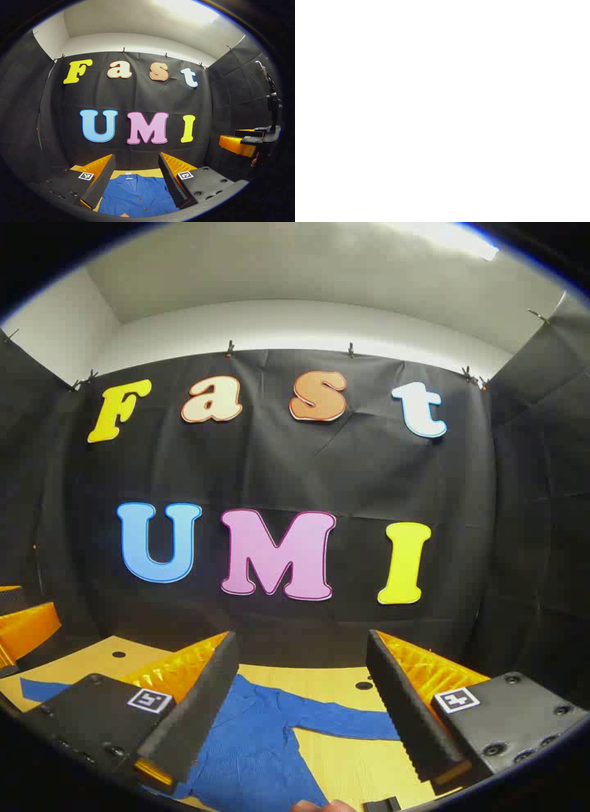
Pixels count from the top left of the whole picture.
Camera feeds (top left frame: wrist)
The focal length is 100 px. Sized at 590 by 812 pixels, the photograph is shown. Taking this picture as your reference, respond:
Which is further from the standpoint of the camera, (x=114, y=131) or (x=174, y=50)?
(x=174, y=50)

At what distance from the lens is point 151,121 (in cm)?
81.3

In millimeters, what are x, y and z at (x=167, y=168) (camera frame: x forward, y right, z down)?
(91, 25, 72)

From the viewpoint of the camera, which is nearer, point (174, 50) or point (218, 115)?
point (218, 115)

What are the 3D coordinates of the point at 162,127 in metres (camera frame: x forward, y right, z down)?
(0.823, 0.135, 0.164)

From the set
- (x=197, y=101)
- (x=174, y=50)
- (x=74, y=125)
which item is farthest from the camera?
(x=174, y=50)

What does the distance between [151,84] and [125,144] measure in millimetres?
632

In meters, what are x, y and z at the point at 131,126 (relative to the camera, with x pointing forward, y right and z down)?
(0.784, -0.128, 0.141)

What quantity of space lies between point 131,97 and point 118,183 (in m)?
0.785

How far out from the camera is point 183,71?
2.959 feet

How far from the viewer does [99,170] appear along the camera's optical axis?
81 millimetres

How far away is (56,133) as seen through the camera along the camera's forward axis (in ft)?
2.057

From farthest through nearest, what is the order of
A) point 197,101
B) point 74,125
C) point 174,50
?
1. point 174,50
2. point 197,101
3. point 74,125

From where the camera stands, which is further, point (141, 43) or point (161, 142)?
point (141, 43)

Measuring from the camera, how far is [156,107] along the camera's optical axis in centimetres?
82.9

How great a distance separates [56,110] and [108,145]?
2.220 feet

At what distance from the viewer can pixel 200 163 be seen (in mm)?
856

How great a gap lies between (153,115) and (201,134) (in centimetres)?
55.4

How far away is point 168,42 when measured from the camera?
1.142 m

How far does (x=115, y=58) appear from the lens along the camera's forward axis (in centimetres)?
80.8

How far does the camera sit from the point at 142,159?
2.571 feet

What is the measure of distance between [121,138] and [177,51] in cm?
145.1
